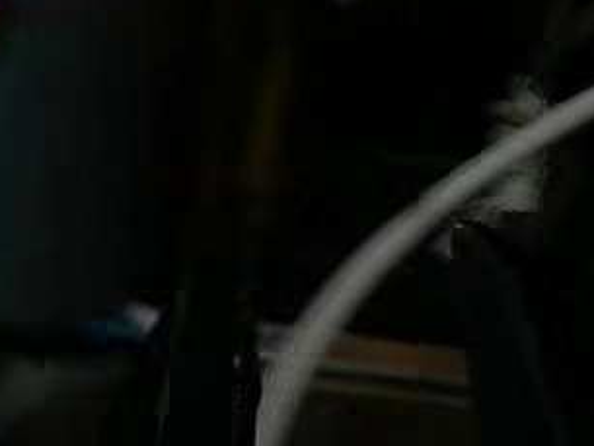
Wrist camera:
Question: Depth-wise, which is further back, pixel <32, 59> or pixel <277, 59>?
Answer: pixel <277, 59>

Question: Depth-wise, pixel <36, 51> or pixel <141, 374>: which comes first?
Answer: pixel <141, 374>

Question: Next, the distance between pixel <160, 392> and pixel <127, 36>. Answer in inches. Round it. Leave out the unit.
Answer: 11

